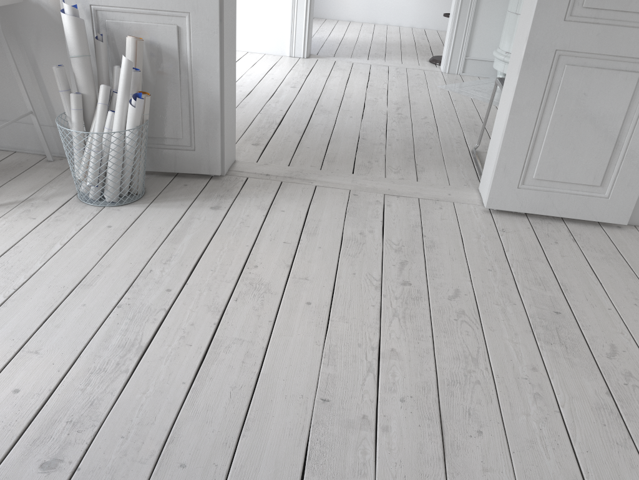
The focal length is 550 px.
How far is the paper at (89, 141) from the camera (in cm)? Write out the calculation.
Endpoints: (97, 110), (79, 181)
Real size ≈ 32.1 cm
Size in the image = √((97 - 79)² + (181 - 110)²) = 73 px
Depth = focal length × real size / size in the image = 550 × 32.1 / 73 = 241.8 cm
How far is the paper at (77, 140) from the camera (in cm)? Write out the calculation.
Endpoints: (73, 92), (78, 177)
Real size ≈ 36.9 cm
Size in the image = √((78 - 73)² + (177 - 92)²) = 85 px
Depth = focal length × real size / size in the image = 550 × 36.9 / 85 = 238.8 cm
